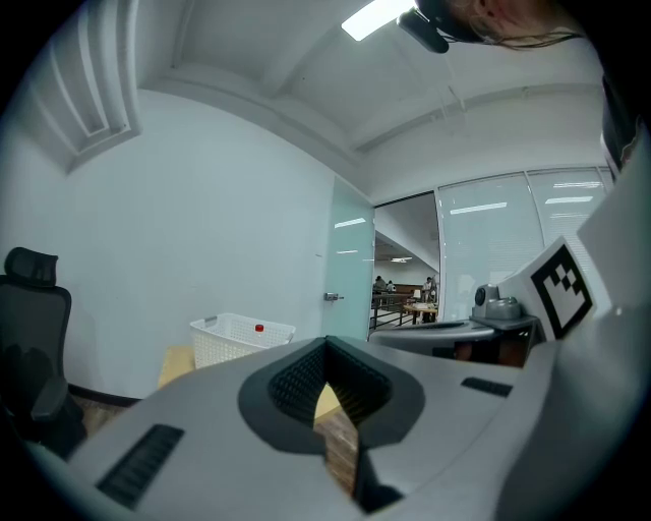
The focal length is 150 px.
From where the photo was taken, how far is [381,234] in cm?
276.1

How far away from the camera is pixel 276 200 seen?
129.8 cm

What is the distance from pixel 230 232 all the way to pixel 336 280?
1.10m

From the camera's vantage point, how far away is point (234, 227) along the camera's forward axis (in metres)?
1.06

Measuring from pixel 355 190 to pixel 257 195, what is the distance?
4.249 ft

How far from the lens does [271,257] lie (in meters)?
1.26

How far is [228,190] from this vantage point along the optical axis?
1020mm

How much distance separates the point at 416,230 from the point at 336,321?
3.45 metres

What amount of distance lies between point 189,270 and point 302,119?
2.24 meters

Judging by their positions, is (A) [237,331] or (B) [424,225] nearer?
(A) [237,331]

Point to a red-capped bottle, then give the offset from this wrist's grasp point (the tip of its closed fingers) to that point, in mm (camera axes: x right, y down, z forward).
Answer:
[261,329], offset (-253, 211, 433)

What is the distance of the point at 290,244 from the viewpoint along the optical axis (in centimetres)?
138.9

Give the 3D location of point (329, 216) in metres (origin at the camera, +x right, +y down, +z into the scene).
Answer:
(0.042, -0.516, 1.731)

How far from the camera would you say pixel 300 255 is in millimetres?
1459

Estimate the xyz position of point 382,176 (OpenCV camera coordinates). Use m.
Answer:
(0.916, -1.347, 2.193)

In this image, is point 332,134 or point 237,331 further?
point 332,134

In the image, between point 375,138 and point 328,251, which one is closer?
point 328,251

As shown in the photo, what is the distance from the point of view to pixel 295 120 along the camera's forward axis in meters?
1.58
